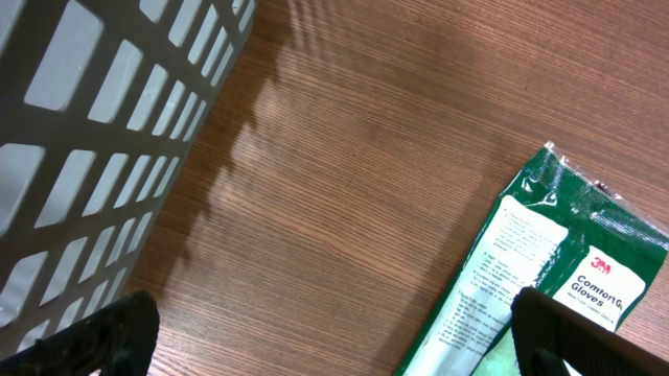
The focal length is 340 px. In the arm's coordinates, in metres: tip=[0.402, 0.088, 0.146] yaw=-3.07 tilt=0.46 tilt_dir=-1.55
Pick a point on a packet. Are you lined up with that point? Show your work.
Packet: at (566, 241)
Going straight down, the gripper lands at: (328, 235)
Gap right in the image ≈ 0.172 m
Gap up in the image ≈ -0.002 m
Image right, in the arm's axes = (cos(yaw), sin(yaw)) = (cos(-3.07), sin(-3.07)) = (-0.997, -0.072)
Image up, in the arm's axes = (-sin(yaw), cos(yaw)) = (0.072, -0.997)
Move = gap right × image right + gap up × image up = 0.172 × (-0.997, -0.072) + (-0.002) × (0.072, -0.997) = (-0.172, -0.010) m
Goal = tip + move = (0.402, 0.088) + (-0.172, -0.010) = (0.230, 0.078) m
Distance to move = √((-0.172)² + (-0.010)²) = 0.172 m
Lined up (within 0.02 m)? 0.172 ≥ 0.02, so no
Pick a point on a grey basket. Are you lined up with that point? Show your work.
Grey basket: at (115, 66)
Going straight down, the gripper lands at: (328, 235)
Gap right in the image ≈ -0.066 m
Gap up in the image ≈ 0.070 m
Image right, in the arm's axes = (cos(yaw), sin(yaw)) = (cos(-3.07), sin(-3.07)) = (-0.997, -0.072)
Image up, in the arm's axes = (-sin(yaw), cos(yaw)) = (0.072, -0.997)
Move = gap right × image right + gap up × image up = -0.066 × (-0.997, -0.072) + 0.070 × (0.072, -0.997) = (0.071, -0.065) m
Goal = tip + move = (0.402, 0.088) + (0.071, -0.065) = (0.473, 0.023) m
Distance to move = √(0.071² + (-0.065)²) = 0.096 m
Lined up (within 0.02 m)? 0.096 ≥ 0.02, so no
